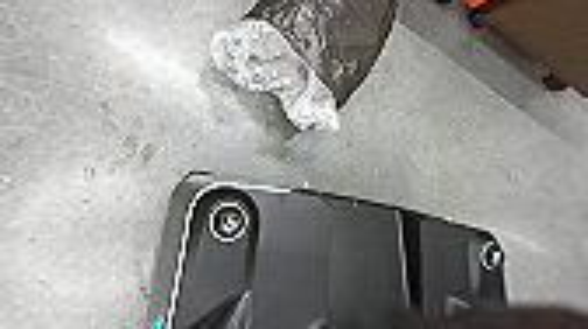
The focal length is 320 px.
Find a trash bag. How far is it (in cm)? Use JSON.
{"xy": [295, 54], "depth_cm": 61.4}
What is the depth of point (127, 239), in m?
0.676
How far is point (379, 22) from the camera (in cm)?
71.3
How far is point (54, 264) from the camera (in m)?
0.629
